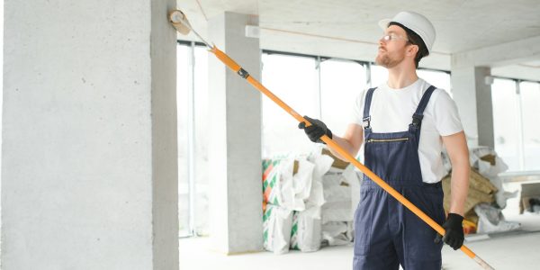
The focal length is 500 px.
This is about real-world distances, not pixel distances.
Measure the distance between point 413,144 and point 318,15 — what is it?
14.4 feet

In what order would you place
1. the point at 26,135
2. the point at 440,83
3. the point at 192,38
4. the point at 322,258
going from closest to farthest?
the point at 26,135, the point at 322,258, the point at 192,38, the point at 440,83

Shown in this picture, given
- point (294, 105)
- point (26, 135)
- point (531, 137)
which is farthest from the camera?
point (531, 137)

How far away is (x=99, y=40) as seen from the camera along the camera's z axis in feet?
4.86

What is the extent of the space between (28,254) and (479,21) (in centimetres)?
642

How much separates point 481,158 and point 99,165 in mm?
6593

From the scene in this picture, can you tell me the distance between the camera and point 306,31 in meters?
6.73

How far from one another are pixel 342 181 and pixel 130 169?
4530 mm

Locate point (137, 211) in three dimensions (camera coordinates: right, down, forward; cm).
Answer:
(-38, 22, 146)

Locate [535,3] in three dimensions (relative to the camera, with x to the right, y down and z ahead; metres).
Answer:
(3.08, -1.53, 5.84)

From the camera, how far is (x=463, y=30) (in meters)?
6.99

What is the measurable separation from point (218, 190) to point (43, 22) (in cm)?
411

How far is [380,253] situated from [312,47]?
236 inches

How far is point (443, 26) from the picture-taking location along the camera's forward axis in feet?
22.1

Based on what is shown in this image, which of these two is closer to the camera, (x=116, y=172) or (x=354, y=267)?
(x=116, y=172)

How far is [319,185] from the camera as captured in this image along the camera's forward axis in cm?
535

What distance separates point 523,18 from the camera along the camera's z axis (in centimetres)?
651

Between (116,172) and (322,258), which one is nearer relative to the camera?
(116,172)

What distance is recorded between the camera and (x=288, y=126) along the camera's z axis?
871 centimetres

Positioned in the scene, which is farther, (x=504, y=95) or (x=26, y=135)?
(x=504, y=95)

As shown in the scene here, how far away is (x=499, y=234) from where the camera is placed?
20.9 ft

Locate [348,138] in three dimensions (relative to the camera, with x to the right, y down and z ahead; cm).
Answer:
(34, 1, 217)

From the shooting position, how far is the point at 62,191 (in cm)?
145
